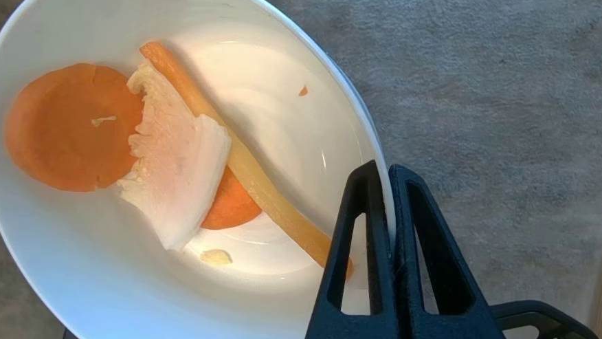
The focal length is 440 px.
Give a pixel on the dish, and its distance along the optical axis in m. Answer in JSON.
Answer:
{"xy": [115, 315], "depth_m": 0.150}

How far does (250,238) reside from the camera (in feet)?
0.534

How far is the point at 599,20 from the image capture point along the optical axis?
2.139 feet

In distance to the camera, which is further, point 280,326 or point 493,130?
point 493,130

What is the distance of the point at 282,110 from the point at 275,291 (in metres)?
0.065

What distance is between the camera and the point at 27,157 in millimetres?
133

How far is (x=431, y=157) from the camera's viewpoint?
73.7cm

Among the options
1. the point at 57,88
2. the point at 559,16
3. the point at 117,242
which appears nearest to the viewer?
the point at 57,88

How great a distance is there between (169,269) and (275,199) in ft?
0.167

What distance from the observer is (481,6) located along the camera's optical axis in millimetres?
687

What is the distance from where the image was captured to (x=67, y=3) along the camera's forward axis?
11.6 centimetres

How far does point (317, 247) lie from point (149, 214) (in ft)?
0.204

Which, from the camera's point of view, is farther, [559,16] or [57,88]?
[559,16]

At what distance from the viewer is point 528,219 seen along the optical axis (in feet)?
2.358

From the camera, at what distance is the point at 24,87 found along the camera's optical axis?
0.421ft

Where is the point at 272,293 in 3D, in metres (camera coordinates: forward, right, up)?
(0.162, -0.010, -0.045)

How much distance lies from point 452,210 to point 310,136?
2.148 feet

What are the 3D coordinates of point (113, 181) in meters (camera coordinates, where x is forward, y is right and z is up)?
(0.157, -0.063, -0.004)
